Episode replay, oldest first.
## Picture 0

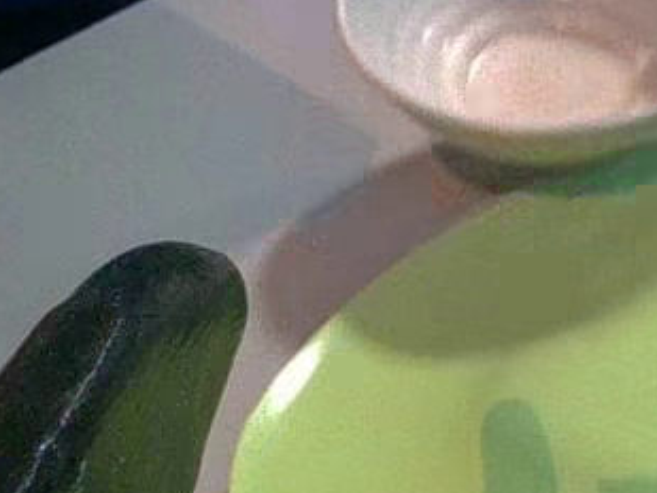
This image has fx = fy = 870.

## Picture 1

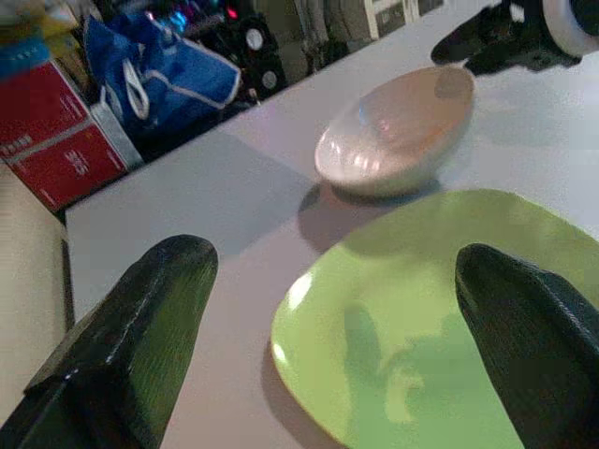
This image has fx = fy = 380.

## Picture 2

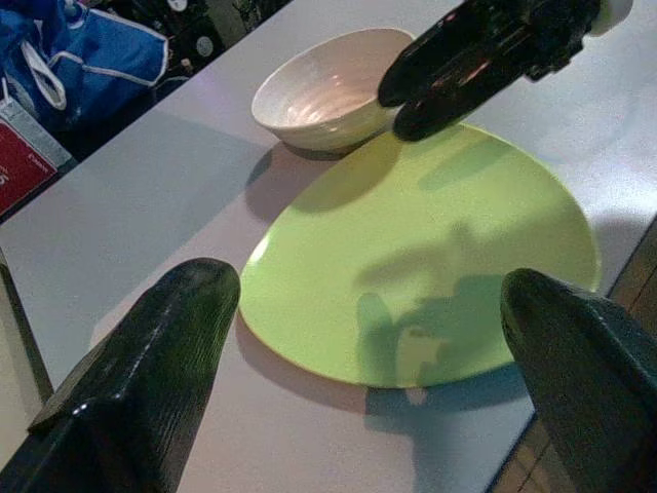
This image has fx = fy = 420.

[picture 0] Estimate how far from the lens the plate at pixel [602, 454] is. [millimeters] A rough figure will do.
241 mm.
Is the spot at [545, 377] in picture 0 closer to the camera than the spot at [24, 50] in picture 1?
Yes.
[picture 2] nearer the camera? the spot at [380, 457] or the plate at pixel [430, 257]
The spot at [380, 457].
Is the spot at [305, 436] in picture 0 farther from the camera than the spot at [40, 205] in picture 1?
No.
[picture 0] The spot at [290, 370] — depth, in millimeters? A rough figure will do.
295 mm.
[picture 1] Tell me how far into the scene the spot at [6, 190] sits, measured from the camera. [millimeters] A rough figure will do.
556 mm.
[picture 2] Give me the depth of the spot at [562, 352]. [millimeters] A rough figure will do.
76 mm.
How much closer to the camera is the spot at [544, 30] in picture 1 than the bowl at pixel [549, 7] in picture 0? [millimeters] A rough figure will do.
107 mm.
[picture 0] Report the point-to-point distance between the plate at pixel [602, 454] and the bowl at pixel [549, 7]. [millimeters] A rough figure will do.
220 mm.
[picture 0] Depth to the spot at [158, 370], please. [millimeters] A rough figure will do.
80 mm.
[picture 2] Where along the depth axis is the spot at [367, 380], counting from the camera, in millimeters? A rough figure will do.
227 mm.
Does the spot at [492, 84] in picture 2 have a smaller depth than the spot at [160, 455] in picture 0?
No.
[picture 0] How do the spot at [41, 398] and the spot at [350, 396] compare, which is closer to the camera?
The spot at [41, 398].
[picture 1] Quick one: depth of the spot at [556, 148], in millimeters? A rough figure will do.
352 mm.
